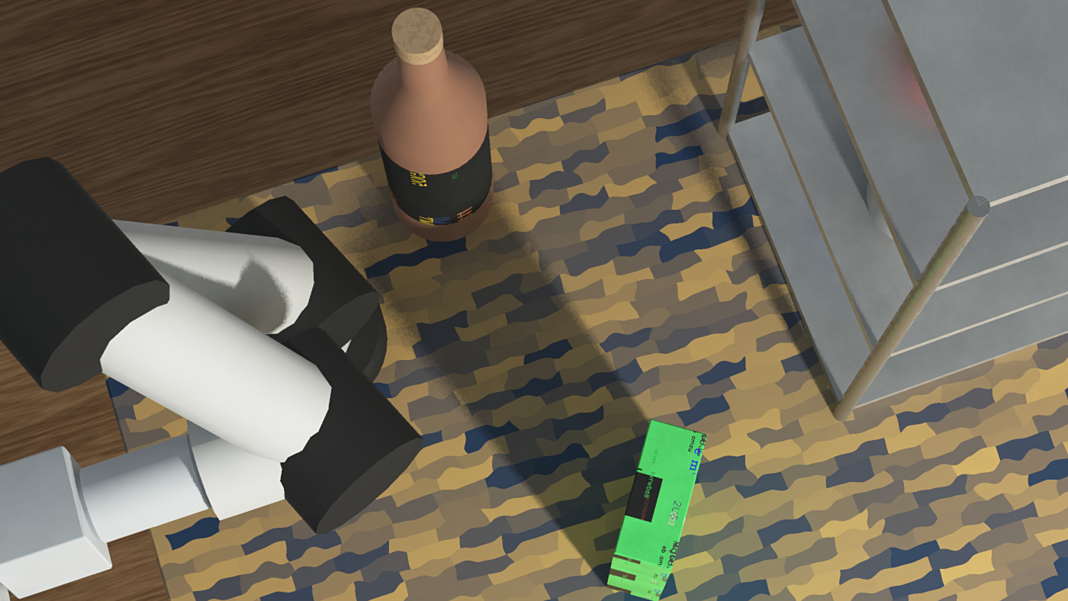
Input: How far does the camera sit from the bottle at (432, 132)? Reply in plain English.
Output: It's roughly 1.26 meters from the lens.
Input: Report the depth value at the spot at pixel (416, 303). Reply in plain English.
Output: 1.44 meters.
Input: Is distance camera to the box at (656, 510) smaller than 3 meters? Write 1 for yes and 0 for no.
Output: 1
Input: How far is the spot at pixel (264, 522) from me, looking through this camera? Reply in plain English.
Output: It's about 1.40 meters away.
